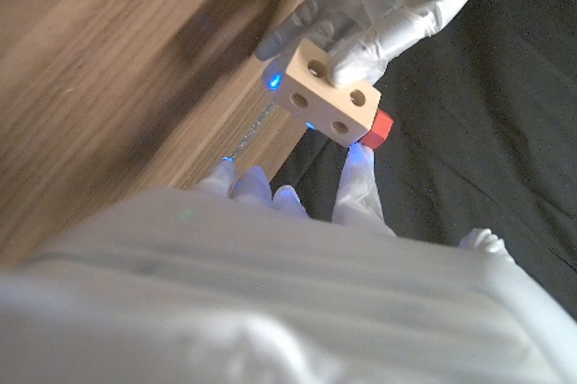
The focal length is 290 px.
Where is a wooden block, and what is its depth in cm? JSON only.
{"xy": [337, 109], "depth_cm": 18.3}
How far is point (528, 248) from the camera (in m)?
0.66
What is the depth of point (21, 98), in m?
0.13
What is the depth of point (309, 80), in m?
0.18
